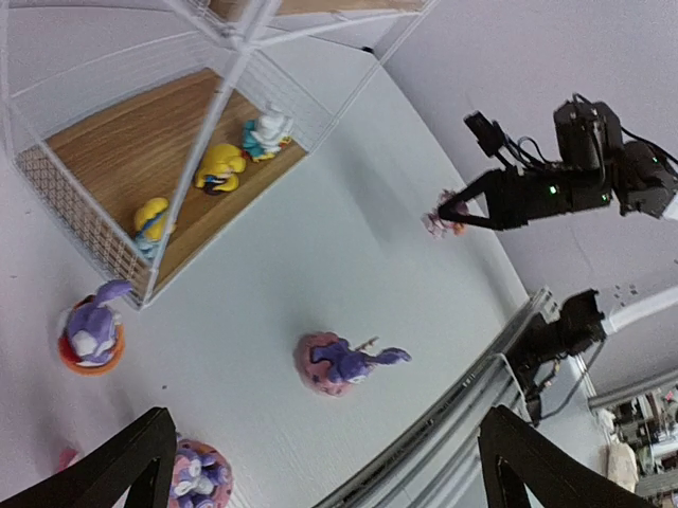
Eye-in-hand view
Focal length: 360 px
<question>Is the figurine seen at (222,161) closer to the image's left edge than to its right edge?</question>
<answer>yes</answer>
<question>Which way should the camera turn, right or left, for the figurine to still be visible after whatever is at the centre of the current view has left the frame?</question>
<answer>left</answer>
